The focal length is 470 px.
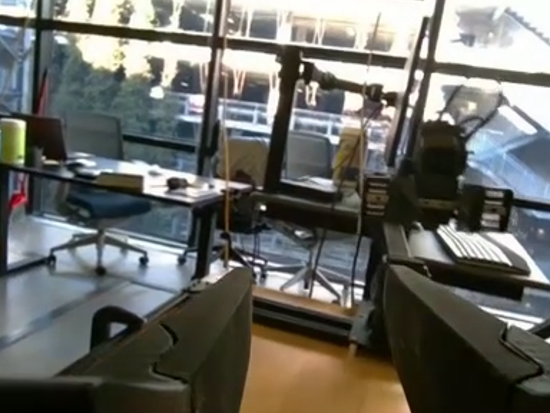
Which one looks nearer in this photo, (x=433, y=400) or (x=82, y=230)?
(x=433, y=400)

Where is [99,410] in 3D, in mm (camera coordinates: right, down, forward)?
(-14, 16, 36)

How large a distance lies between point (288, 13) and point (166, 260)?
213.8cm

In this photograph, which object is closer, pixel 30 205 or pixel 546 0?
pixel 546 0

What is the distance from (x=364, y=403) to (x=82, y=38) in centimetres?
383.7

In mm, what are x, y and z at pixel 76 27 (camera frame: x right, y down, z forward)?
(-1581, -1420, 3698)

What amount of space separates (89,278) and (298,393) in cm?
289.7

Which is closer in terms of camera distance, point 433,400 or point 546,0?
point 433,400

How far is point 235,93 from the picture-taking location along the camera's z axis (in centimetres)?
358.1

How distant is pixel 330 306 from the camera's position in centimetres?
94.0

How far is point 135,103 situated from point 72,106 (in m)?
0.542

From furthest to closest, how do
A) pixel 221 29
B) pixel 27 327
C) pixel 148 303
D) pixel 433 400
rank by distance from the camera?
1. pixel 221 29
2. pixel 148 303
3. pixel 27 327
4. pixel 433 400

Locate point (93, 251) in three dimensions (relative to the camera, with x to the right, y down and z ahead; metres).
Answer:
(-1.455, 0.363, 3.728)

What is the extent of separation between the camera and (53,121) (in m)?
2.627

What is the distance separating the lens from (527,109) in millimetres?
3193

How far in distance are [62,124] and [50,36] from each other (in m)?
1.506

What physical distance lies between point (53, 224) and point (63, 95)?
41.86 inches

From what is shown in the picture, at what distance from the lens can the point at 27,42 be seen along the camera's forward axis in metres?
3.760

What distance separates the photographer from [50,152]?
259.9cm

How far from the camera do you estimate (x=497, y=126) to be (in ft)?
10.666

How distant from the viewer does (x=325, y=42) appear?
3.411 meters

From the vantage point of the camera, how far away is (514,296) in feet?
3.713

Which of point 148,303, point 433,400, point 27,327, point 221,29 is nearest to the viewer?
point 433,400
